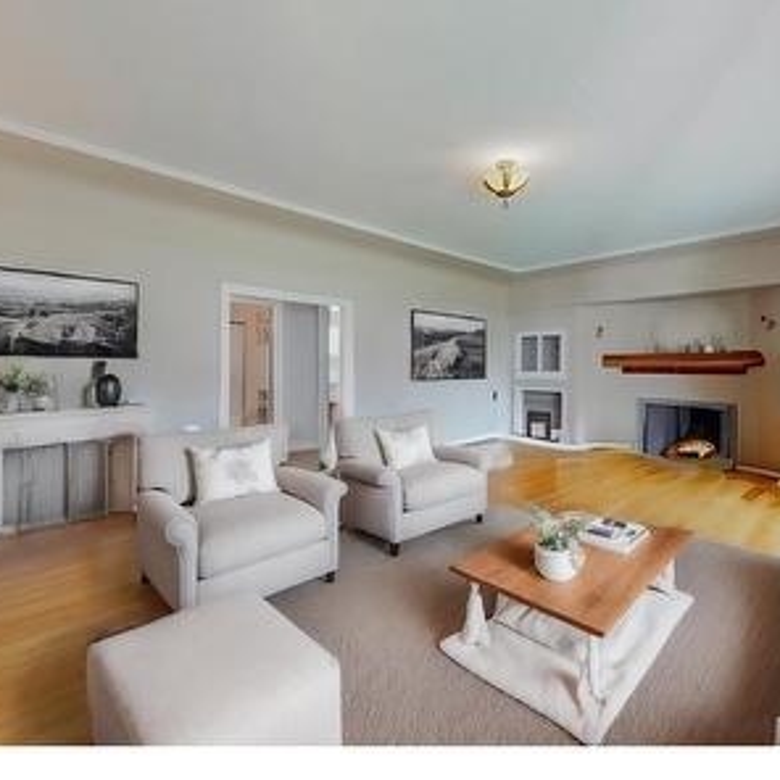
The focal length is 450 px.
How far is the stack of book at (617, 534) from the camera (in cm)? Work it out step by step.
Endpoints: (582, 525), (646, 537)
Physical size ≈ 32.2 cm
Size in pixels = √((646 - 582)² + (537 - 525)²) = 65 px
Depth = focal length · physical size / size in pixels = 450 · 32.2 / 65 = 222.9 cm
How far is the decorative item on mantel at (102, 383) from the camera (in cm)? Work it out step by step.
Endpoints: (104, 360), (104, 407)
Physical size ≈ 36.9 cm
Size in pixels = 407 - 360 = 47 px
Depth = focal length · physical size / size in pixels = 450 · 36.9 / 47 = 353.3 cm
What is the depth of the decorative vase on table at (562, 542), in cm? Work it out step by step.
Endpoints: (559, 513), (559, 583)
Physical size ≈ 28.9 cm
Size in pixels = 583 - 513 = 70 px
Depth = focal length · physical size / size in pixels = 450 · 28.9 / 70 = 185.8 cm
